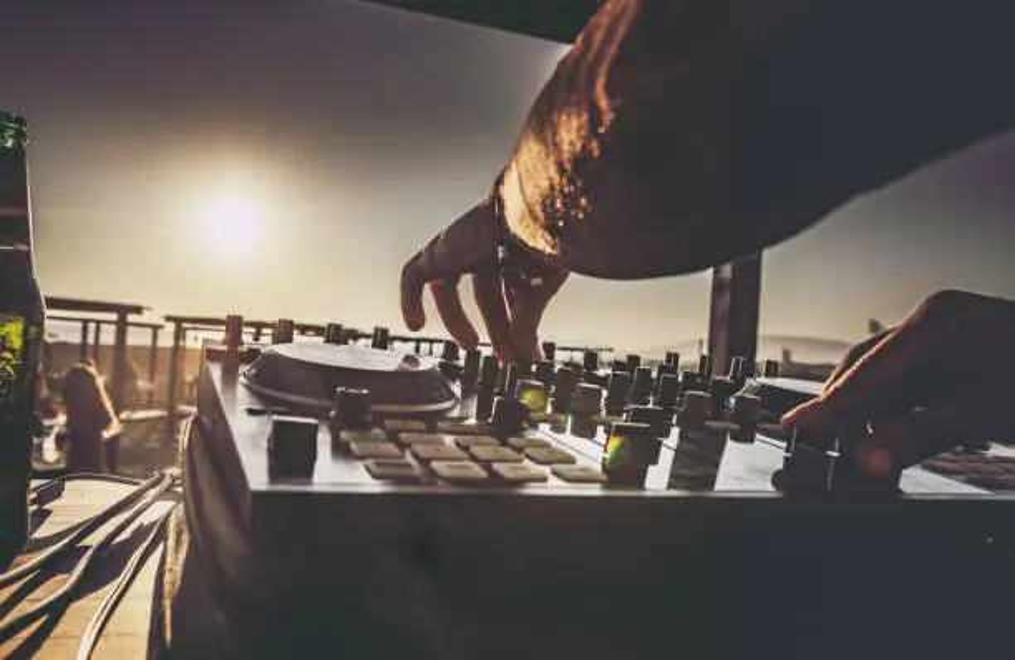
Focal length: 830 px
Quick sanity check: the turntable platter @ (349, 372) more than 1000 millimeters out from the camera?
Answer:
no
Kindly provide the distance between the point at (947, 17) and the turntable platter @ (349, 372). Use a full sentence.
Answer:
The Euclidean distance from the point at (947, 17) to the turntable platter @ (349, 372) measures 405 millimeters.
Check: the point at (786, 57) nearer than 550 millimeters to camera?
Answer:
yes
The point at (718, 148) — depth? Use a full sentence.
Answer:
The z-distance from the camera to the point at (718, 148) is 357 millimeters.
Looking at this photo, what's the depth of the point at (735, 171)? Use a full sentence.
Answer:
The point at (735, 171) is at a depth of 360 millimeters.
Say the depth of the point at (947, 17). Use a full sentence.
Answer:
The picture puts the point at (947, 17) at a depth of 350 millimeters.
